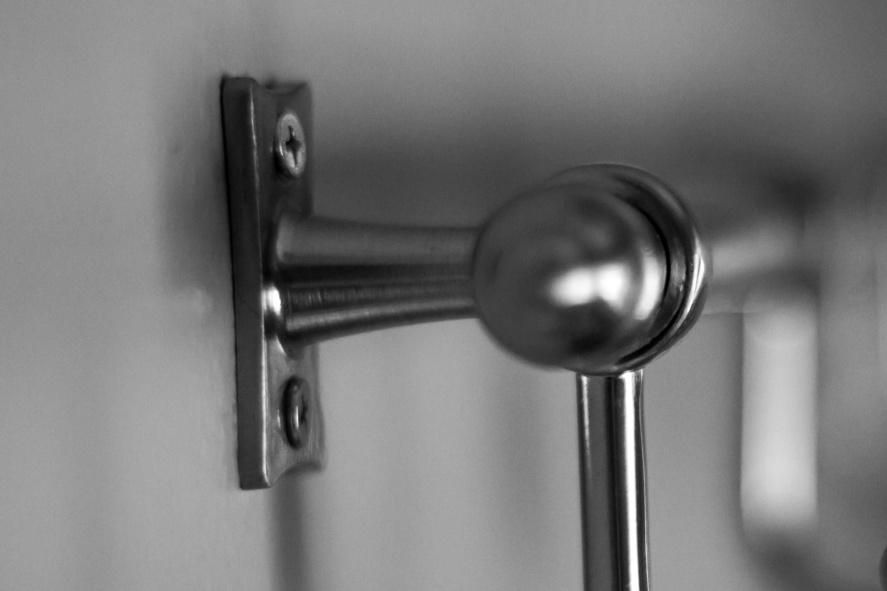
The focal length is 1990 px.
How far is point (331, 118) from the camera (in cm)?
26.2
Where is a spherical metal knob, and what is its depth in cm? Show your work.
Location: (582, 272)
Edge pixels: (474, 295), (698, 247)
Size in the image = √((698 − 474)² + (295 − 247)²) = 229 px
Actual size ≈ 2.3 cm
Depth = focal length × actual size ÷ size in the image = 1990 × 2.3 ÷ 229 = 20.0 cm
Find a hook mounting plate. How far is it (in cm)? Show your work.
Location: (255, 293)
Edge pixels: (255, 80), (271, 484)
Size in the image = √((271 − 255)² + (484 − 80)²) = 404 px
Actual size ≈ 4.6 cm
Depth = focal length × actual size ÷ size in the image = 1990 × 4.6 ÷ 404 = 22.7 cm
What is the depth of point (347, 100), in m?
0.262
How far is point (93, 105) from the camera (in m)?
0.198
